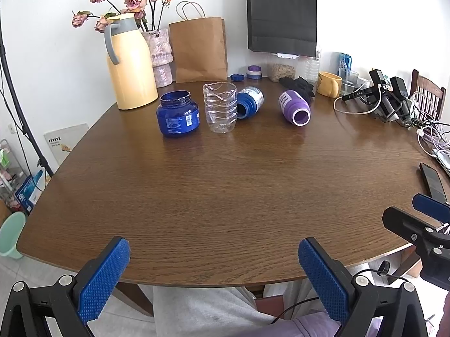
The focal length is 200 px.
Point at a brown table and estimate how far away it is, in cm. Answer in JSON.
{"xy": [215, 194], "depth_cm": 28.5}
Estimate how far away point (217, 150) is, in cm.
36.3
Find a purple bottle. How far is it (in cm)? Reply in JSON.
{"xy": [294, 107], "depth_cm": 37.4}
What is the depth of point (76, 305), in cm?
5.1
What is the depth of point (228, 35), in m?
0.63
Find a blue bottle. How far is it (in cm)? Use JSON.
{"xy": [249, 102], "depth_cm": 41.0}
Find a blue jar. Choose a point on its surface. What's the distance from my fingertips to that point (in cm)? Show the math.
Where the fingertips would meet: pixel (212, 233), depth ≈ 13.1 cm
Blue jar: pixel (178, 114), depth ≈ 36.0 cm
Forward = object depth - fingertip depth = 36.0 - 13.1 = 22.9 cm
Right of the fingertips ≈ -6.5 cm
Down from the fingertips ≈ -16.2 cm
Total distance = √(forward² + right² + down²) = √(22.9² + (-6.5)² + (-16.2)²) = 28.8 cm
